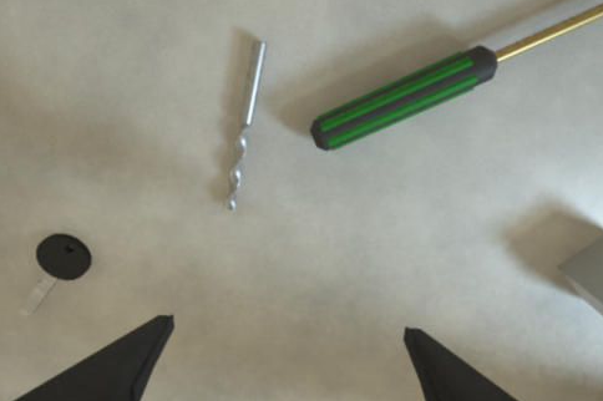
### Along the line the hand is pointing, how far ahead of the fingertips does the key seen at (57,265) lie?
5.1cm.

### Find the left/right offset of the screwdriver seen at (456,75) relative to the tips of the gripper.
Right by 6.2cm.

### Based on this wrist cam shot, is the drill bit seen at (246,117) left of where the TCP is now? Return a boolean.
True

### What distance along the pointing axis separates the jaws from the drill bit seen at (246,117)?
4.4cm.

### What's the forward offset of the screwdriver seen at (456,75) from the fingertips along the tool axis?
3.5cm.

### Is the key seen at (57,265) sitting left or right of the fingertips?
Left.

